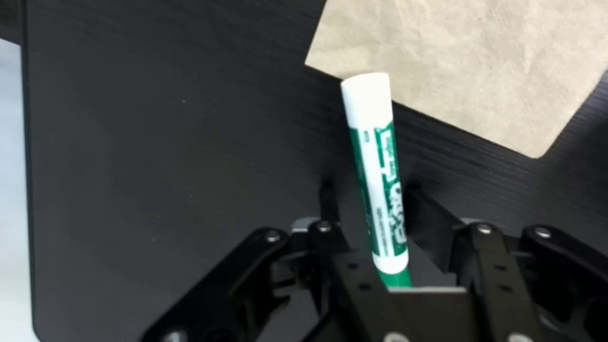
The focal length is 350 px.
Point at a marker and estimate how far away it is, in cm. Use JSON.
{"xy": [366, 88], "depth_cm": 13.0}
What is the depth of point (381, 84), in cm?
13.0
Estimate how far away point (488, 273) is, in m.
0.093
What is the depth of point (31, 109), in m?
0.170
